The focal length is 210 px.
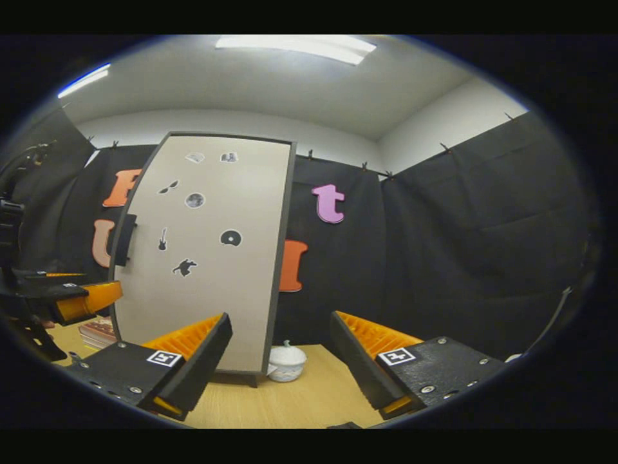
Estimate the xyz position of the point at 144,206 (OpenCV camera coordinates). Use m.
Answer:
(-0.382, -0.073, 0.362)

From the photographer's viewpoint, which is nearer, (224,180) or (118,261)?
(118,261)

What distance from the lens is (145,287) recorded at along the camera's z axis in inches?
12.60

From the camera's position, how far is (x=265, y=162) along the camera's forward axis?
1.684 feet

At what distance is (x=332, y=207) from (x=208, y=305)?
1.009 m

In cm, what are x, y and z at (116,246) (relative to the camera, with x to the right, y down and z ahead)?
(-41.9, 3.3, 29.7)

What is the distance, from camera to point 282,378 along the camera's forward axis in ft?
1.501

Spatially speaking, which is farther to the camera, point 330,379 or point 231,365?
point 330,379

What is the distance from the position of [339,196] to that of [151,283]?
1147 mm

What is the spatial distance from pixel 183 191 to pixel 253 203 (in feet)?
0.579

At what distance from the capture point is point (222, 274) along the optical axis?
0.394 m

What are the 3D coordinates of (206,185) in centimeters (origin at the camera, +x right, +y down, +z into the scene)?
(-24.4, -13.1, 43.6)

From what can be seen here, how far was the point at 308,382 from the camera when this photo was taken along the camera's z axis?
0.478 metres

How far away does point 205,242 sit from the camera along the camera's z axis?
397 millimetres

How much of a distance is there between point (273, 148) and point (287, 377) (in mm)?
774

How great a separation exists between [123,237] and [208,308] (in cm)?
26.8

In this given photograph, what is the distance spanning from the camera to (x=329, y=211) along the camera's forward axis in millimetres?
1234

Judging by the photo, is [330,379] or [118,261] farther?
[330,379]

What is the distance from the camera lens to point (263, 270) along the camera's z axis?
1.400ft

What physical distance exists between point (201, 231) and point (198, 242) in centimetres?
2.9

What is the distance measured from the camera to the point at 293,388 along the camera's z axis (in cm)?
43.1
